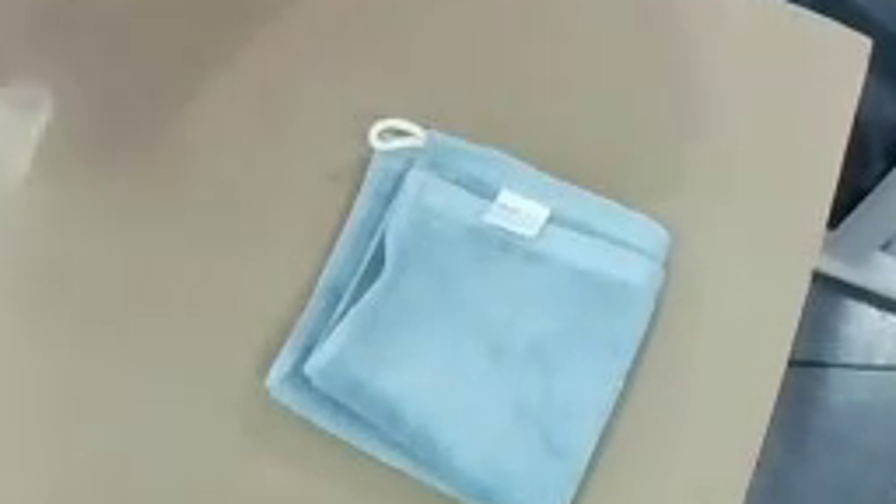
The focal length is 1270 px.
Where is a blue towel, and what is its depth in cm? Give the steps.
Location: (470, 351)
Endpoints: (325, 261), (621, 390)
Size in the image = √((621 − 325)² + (390 − 261)²) = 323 px
Real size ≈ 17.9 cm
Depth = focal length × real size ÷ size in the image = 1270 × 17.9 ÷ 323 = 70.4 cm
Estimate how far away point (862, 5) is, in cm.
132.2
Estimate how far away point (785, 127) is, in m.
0.761
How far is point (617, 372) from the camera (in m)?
0.691
